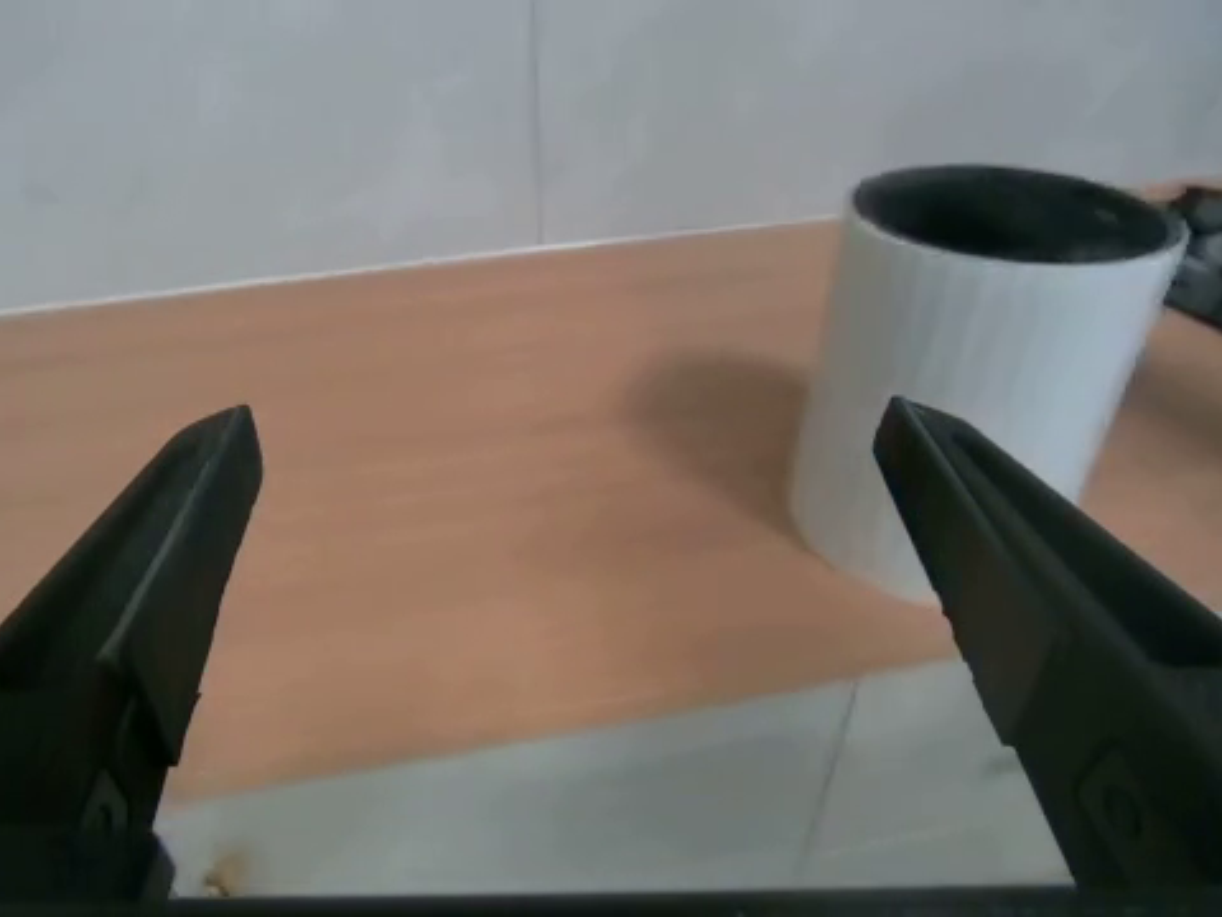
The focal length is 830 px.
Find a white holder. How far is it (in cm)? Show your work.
Pixel: (973, 383)
Edges: (825, 319), (1106, 431)
Span in the image = sqrt((1106 - 825)^2 + (431 - 319)^2) = 302 px
Physical span ≈ 14.5 cm
Distance from the camera = focal length * physical span / span in the image = 830 * 14.5 / 302 = 39.9 cm
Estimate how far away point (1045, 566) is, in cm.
9.0
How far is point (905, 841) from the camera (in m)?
0.639
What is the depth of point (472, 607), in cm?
47.0
